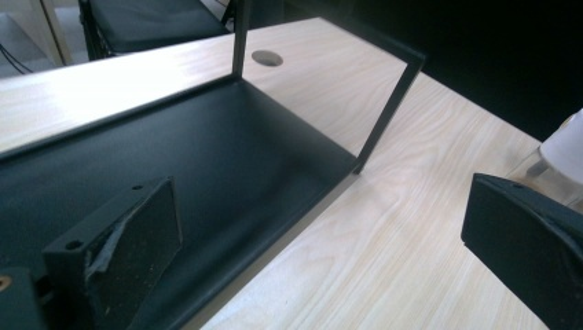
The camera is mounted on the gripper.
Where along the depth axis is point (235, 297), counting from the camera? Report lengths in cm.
~20.4 centimetres
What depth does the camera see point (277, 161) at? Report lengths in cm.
~29.2 centimetres
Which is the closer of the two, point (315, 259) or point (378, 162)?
point (315, 259)
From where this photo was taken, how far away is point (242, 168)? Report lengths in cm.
~27.9 centimetres
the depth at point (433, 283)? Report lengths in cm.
~24.8 centimetres
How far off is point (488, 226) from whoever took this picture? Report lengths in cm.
~8.3 centimetres
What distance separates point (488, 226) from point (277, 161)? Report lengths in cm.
~22.1 centimetres
